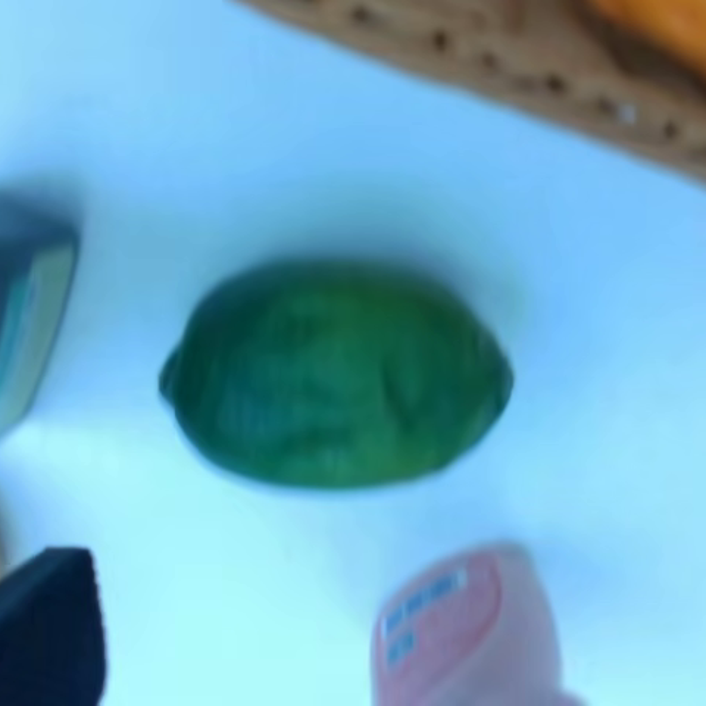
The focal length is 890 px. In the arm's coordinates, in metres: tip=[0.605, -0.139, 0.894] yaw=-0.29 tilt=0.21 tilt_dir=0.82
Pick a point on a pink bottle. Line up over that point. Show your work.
Pink bottle: pixel (464, 639)
Where the gripper would land: (377, 408)
Offset right in the image: about 0.025 m
Offset up in the image: about -0.070 m
Image right, in the arm's axes = (cos(yaw), sin(yaw)) = (cos(-0.29), sin(-0.29)) = (0.958, -0.286)
Image up, in the arm's axes = (-sin(yaw), cos(yaw)) = (0.286, 0.958)
Move = offset right * image right + offset up * image up = 0.025 * (0.958, -0.286) + (-0.070) * (0.286, 0.958) = (0.004, -0.074) m
Goal = tip + move = (0.605, -0.139) + (0.004, -0.074) = (0.609, -0.213) m
Length of the move = sqrt(0.004^2 + (-0.074)^2) = 0.074 m
Lined up to begin with (within 0.02 m)? 0.074 >= 0.02, so no
